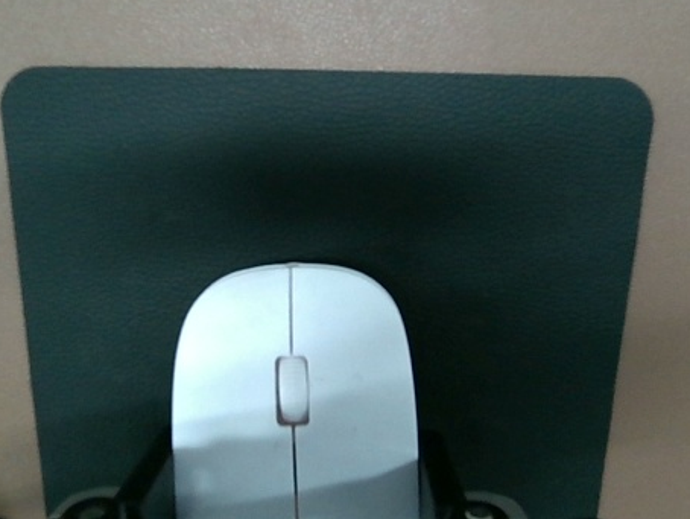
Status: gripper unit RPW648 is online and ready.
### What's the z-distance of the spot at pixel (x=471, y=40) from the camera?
141 millimeters.

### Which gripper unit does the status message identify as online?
The status message identifies gripper unit RPW648 as online.

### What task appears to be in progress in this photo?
The gripper appears to be grasping or placing a computer mouse on a mouse pad.

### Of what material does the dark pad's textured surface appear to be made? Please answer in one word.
Leather

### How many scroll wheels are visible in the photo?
Only one

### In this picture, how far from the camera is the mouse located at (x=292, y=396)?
138 millimeters.

